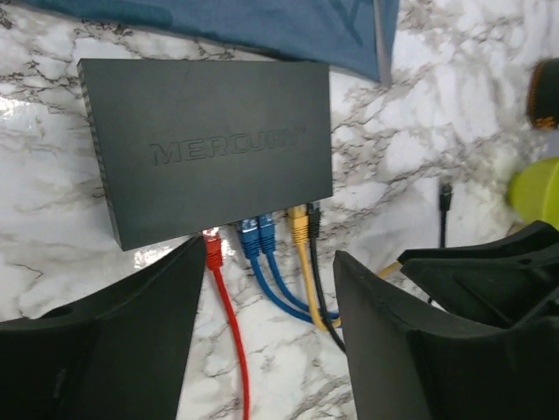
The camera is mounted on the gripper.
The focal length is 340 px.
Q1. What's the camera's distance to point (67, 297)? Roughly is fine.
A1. Roughly 20cm from the viewpoint.

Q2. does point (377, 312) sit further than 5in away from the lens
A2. no

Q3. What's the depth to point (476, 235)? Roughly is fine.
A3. It's roughly 48cm from the lens.

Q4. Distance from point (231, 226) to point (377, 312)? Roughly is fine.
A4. Roughly 18cm.

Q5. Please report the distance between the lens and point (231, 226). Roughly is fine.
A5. 25cm, roughly.

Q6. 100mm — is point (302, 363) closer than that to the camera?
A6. no

